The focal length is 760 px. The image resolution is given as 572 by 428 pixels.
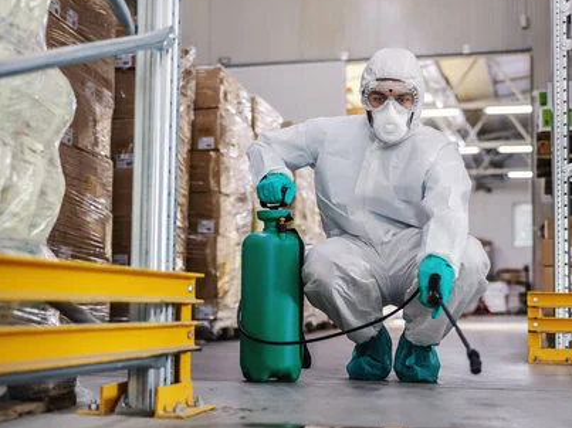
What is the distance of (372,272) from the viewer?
11.6ft

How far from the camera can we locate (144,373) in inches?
95.1

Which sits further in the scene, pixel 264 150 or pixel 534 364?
pixel 534 364

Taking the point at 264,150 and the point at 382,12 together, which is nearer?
the point at 264,150

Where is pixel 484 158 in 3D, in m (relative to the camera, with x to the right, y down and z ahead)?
(5.00, -1.41, 19.07)

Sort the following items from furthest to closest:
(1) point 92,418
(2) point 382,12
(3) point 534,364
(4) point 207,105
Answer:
(2) point 382,12, (4) point 207,105, (3) point 534,364, (1) point 92,418

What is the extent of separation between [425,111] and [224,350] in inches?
365

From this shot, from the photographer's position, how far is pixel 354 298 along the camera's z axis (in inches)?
137

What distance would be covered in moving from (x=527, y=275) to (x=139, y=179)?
1663 centimetres

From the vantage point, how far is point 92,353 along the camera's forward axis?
198 centimetres

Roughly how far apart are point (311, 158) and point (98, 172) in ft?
3.46

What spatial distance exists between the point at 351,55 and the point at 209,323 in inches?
211

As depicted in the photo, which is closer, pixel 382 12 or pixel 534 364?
pixel 534 364

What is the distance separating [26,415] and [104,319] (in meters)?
1.56

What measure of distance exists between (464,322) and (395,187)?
8.65 metres

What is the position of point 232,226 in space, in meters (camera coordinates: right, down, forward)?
(-0.44, 0.10, 6.26)

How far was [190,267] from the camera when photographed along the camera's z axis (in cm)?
609

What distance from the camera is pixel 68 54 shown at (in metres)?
1.97

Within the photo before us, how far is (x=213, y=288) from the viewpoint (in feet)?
19.6

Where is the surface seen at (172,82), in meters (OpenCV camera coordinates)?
(-0.38, -0.44, 2.57)

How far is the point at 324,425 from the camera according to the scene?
2197mm

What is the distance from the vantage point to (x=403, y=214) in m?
3.60

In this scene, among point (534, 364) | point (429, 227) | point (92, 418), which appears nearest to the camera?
point (92, 418)
